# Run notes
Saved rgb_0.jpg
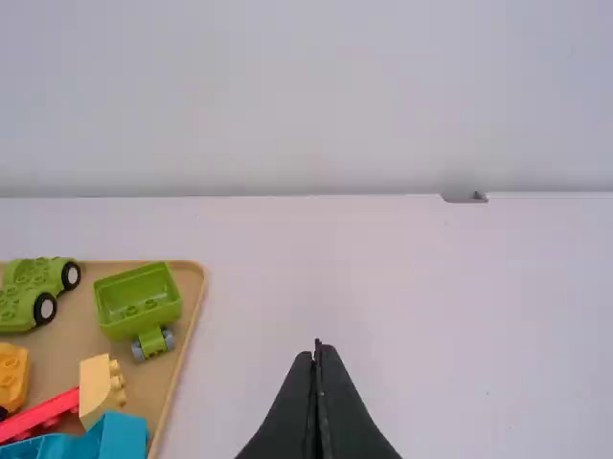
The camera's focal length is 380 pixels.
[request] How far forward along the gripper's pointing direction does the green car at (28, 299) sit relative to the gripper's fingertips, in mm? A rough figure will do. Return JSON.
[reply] {"estimate_mm": 200}
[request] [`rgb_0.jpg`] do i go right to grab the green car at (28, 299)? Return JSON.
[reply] {"estimate": false}
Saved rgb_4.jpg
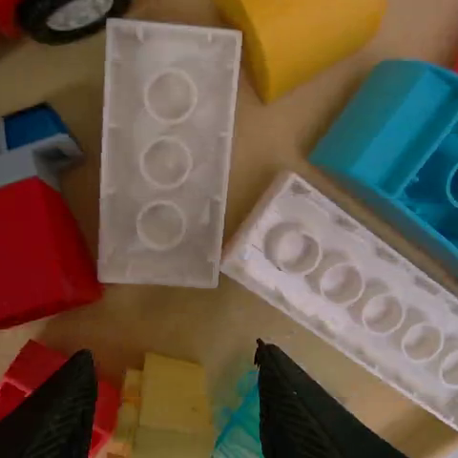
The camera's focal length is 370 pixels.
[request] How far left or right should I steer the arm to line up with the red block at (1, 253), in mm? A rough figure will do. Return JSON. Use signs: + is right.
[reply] {"right_mm": -39}
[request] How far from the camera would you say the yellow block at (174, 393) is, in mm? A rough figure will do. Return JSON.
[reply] {"estimate_mm": 100}
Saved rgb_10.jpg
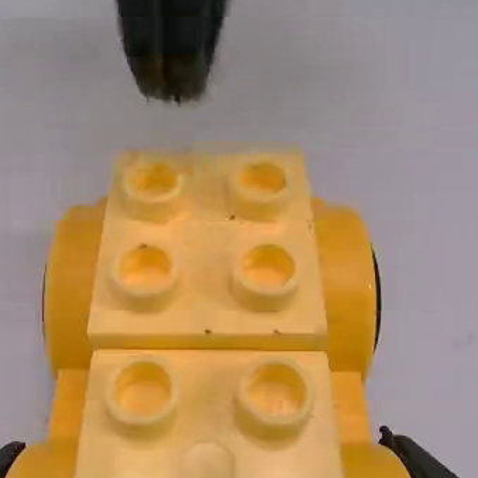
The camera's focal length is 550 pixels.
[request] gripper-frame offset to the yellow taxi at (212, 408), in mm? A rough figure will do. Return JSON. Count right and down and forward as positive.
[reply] {"right_mm": 1, "down_mm": -28, "forward_mm": -17}
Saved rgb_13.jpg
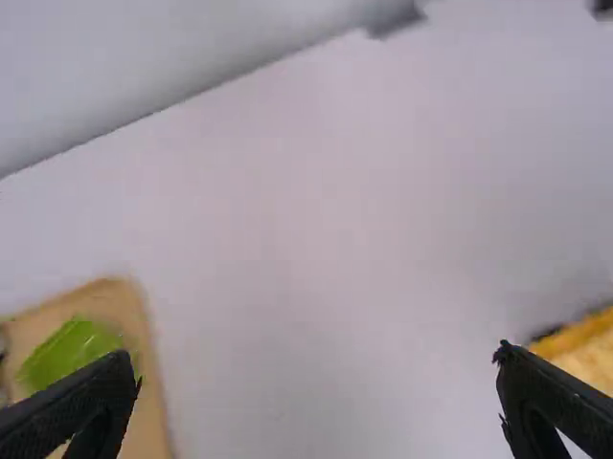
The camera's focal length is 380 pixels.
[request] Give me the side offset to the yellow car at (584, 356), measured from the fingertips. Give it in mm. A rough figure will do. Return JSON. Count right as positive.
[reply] {"right_mm": 180}
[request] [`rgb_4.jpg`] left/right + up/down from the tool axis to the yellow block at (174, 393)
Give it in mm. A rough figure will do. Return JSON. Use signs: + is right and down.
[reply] {"right_mm": -1, "down_mm": 10}
